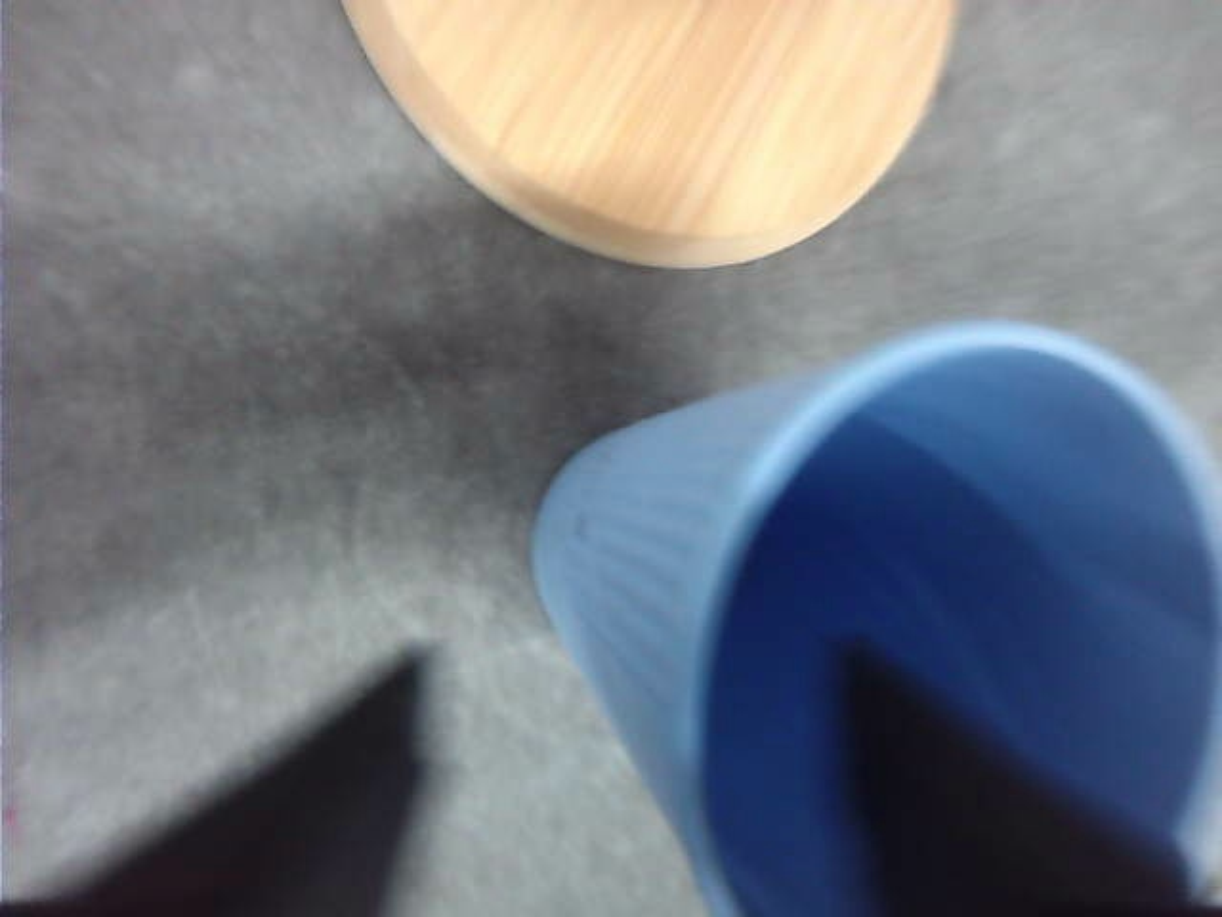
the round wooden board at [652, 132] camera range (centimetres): 18.9
